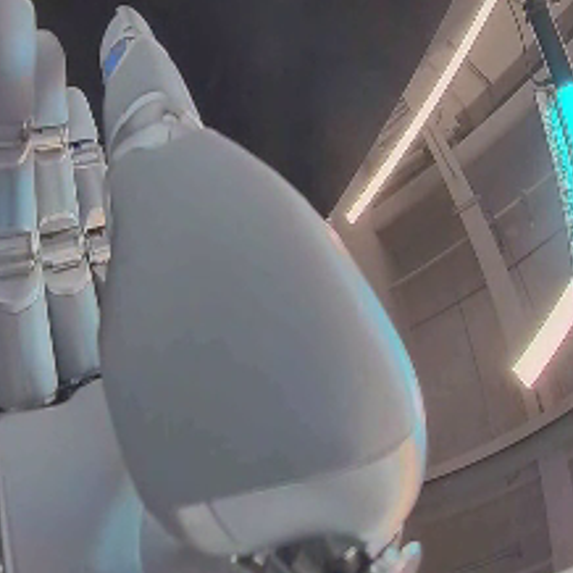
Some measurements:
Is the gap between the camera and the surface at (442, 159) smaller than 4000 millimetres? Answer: yes
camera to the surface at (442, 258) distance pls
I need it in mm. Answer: 2548 millimetres
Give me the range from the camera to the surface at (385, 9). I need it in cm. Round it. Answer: 104 centimetres
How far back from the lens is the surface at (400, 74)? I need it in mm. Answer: 1188 millimetres
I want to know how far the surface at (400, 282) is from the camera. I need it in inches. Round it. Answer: 107 inches
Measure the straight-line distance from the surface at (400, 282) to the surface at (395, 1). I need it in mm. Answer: 1880 millimetres
